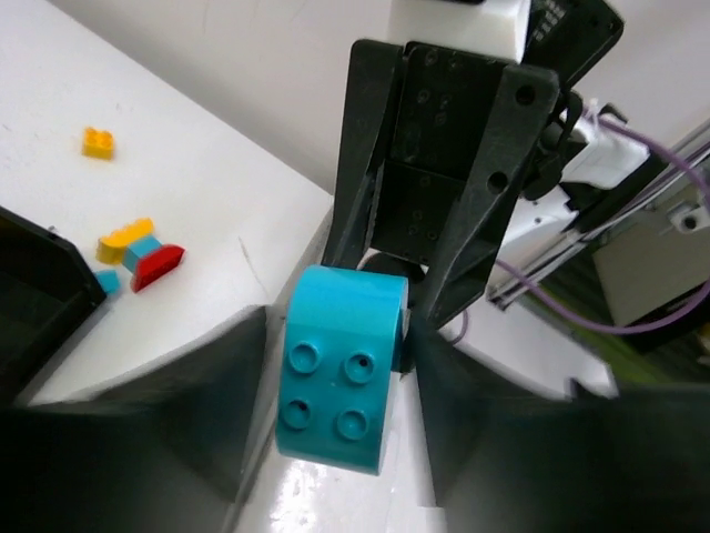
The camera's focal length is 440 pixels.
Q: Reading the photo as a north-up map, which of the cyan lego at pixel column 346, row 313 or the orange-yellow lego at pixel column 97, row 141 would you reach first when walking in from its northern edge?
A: the orange-yellow lego
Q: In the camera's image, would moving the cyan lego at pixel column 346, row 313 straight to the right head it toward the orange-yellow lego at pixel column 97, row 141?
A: no
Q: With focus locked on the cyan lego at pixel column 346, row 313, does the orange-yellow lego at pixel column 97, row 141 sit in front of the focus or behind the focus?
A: behind the focus
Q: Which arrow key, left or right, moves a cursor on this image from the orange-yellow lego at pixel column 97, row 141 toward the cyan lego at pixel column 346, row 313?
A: right
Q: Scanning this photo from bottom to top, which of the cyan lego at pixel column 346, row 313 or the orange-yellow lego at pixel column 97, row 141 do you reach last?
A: the orange-yellow lego
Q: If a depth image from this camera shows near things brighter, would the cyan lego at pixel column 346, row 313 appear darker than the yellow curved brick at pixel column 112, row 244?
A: no
